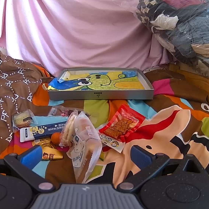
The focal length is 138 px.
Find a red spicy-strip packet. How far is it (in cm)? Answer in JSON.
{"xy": [122, 123], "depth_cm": 35.8}
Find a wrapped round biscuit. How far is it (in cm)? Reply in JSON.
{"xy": [22, 120], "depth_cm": 35.8}
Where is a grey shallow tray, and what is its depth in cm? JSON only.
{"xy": [100, 95], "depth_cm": 43.0}
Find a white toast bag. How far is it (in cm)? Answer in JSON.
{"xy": [85, 147], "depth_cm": 21.0}
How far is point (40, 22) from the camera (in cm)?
56.7
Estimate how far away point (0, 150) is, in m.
0.27
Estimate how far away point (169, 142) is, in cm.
24.6
